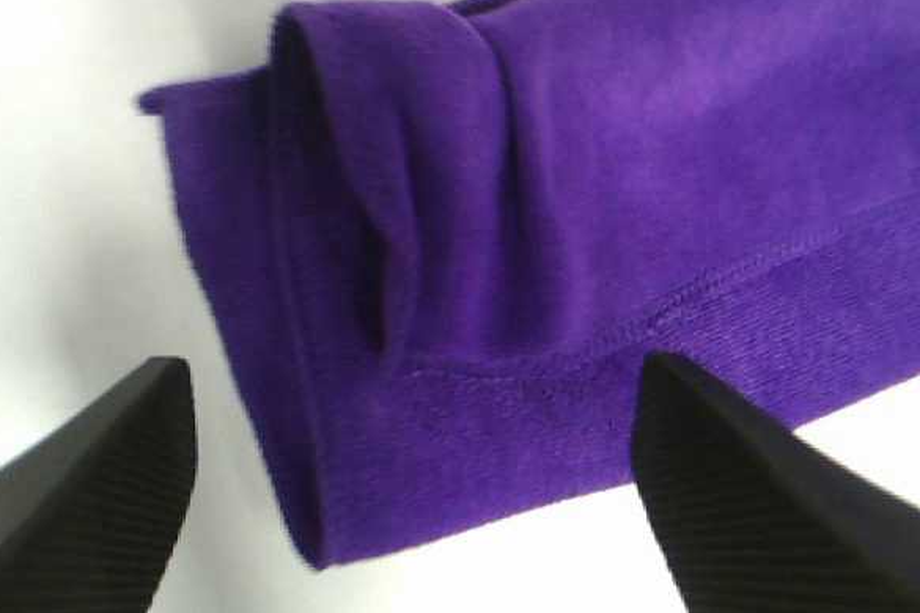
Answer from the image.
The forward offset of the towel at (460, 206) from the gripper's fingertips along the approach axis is 0.053m.
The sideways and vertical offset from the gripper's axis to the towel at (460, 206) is 0.011m to the right and 0.014m up.
